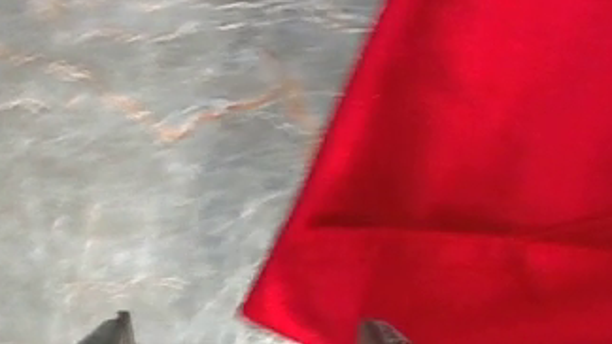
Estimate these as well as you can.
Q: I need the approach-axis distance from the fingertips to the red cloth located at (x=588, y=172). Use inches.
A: 1.0 in
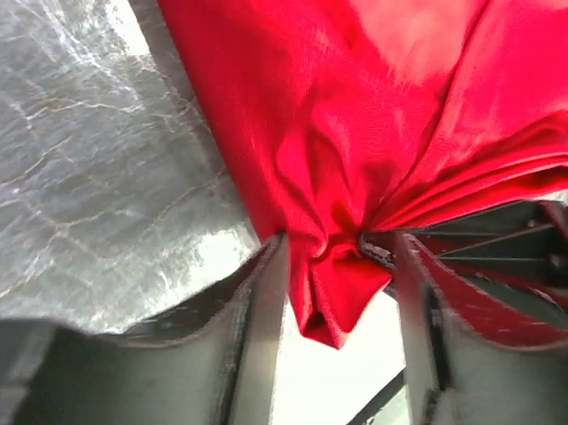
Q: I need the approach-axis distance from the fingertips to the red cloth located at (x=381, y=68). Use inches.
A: 2.2 in
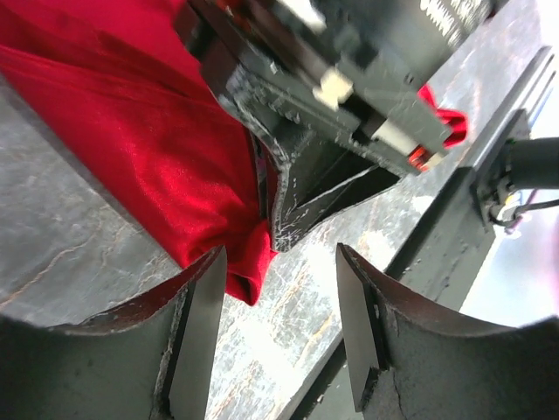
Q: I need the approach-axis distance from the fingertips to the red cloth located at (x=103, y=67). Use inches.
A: 2.2 in
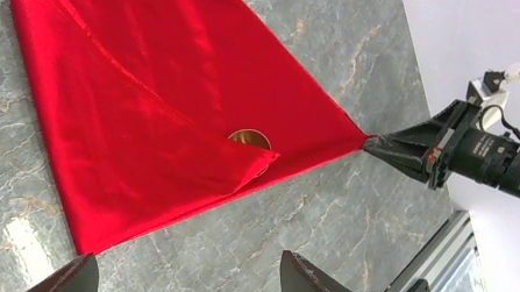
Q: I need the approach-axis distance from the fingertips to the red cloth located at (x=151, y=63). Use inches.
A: 10.6 in
